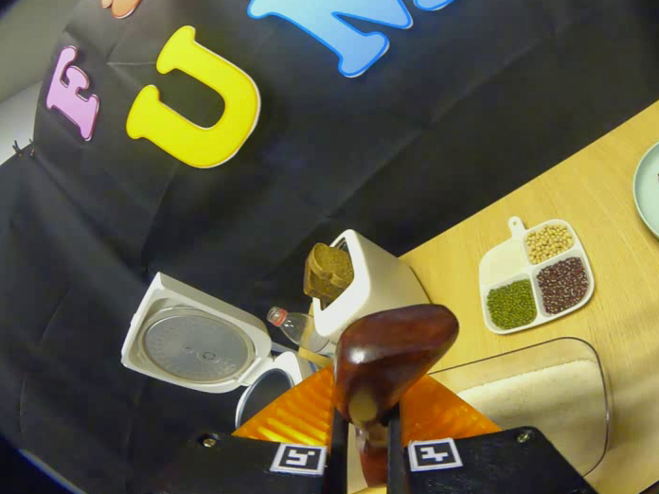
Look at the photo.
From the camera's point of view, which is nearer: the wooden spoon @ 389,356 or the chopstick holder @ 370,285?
Closer: the wooden spoon
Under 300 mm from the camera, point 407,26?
nope
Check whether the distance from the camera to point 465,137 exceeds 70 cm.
nope
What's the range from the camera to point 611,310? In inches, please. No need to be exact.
Maybe 9 in.
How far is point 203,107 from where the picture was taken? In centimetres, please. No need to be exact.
Depth: 52 cm.
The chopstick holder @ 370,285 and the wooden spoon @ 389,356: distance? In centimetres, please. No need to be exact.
approx 31 cm
